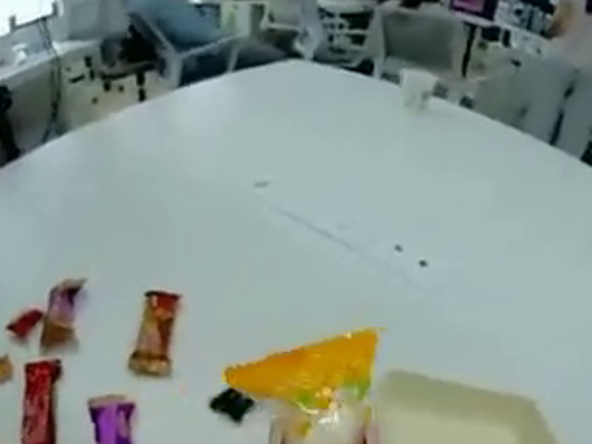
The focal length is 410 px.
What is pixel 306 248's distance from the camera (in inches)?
16.78

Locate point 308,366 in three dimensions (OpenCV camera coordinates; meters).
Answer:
(0.004, 0.044, 0.120)

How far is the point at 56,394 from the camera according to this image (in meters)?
0.27

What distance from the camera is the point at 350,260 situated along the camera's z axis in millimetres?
413

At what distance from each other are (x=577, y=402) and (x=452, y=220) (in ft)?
0.88

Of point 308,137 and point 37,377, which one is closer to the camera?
point 37,377

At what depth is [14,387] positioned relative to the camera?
27.6cm

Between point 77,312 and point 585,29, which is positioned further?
point 585,29

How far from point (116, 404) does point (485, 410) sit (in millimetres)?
277

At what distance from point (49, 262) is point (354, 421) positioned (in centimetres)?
42.9

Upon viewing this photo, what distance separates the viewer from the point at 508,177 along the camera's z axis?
60.1 cm

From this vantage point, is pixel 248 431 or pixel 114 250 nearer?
pixel 248 431

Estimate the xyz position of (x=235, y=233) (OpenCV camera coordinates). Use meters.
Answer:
(-0.066, 0.012, 0.447)

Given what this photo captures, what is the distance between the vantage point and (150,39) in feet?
6.01

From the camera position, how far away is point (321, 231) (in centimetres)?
45.1

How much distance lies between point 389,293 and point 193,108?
591 millimetres

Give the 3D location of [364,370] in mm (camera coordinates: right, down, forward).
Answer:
(21, 46, 120)

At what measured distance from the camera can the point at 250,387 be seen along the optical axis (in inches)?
4.59

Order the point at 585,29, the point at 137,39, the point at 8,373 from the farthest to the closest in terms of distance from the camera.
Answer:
the point at 137,39, the point at 585,29, the point at 8,373

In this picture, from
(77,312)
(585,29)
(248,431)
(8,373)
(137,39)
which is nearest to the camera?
(248,431)

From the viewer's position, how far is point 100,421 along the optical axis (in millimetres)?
245

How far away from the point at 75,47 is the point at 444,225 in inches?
87.67

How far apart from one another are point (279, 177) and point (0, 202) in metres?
0.45
